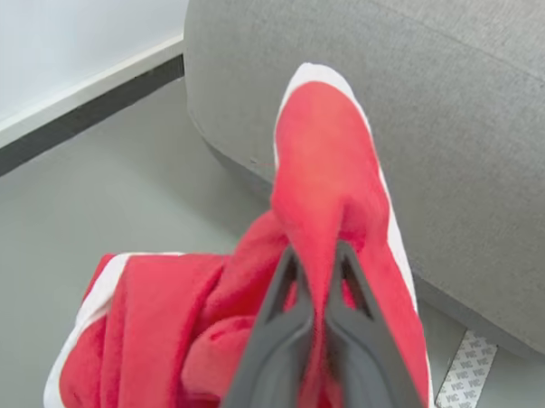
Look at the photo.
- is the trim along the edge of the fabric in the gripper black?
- no, the trim along the fabric's edge is white.
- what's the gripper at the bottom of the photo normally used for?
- grabbing and holding things
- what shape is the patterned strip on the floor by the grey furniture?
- a flat rectangle
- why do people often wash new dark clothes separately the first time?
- because the dye can run and stain other clothes.
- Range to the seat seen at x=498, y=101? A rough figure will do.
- Approximately 318 millimetres
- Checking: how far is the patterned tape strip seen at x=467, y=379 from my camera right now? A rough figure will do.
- Approximately 489 millimetres
